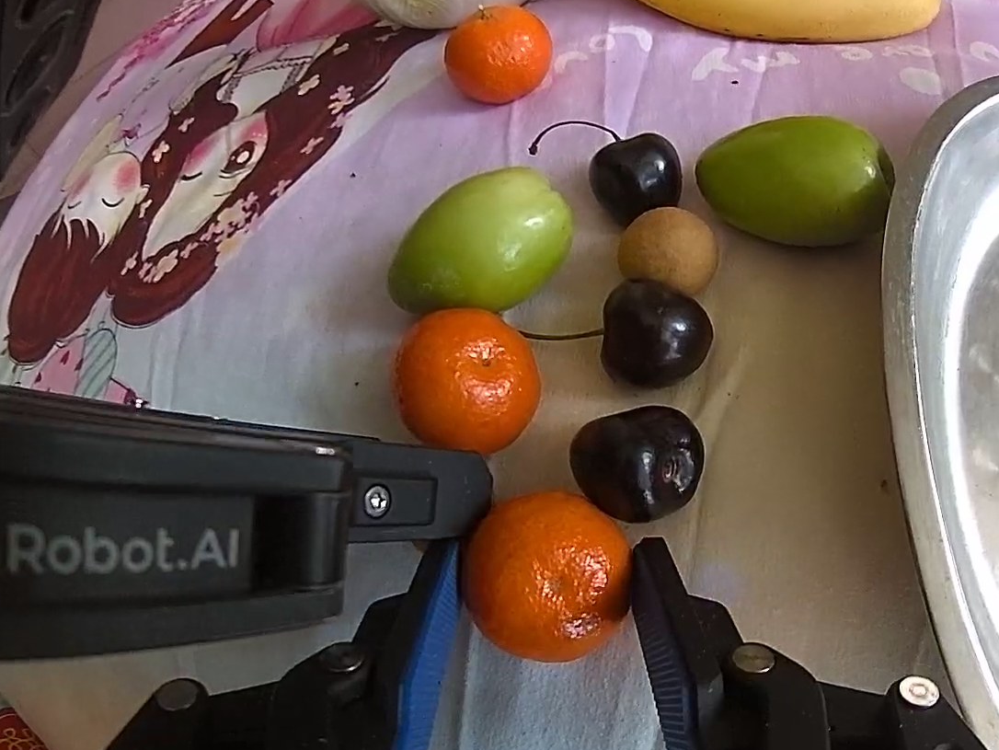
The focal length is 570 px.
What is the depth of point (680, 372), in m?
0.136
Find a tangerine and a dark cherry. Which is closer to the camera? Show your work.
Tangerine: pixel (547, 565), depth ≈ 10.9 cm
Dark cherry: pixel (655, 332), depth ≈ 13.3 cm
Comparison: 10.9 < 13.3
Answer: tangerine
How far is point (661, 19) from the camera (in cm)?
19.4
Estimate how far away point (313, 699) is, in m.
0.065
